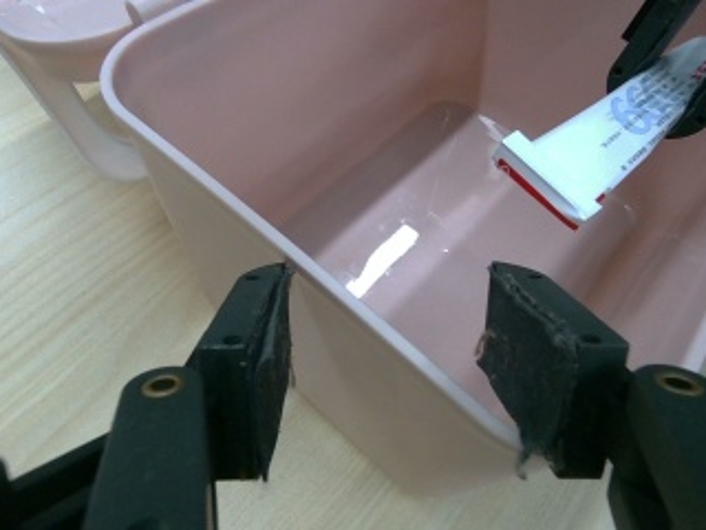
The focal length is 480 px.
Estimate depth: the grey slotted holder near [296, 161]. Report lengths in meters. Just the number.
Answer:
no grey slotted holder in view
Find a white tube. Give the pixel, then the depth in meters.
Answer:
[598, 138], 0.151 meters
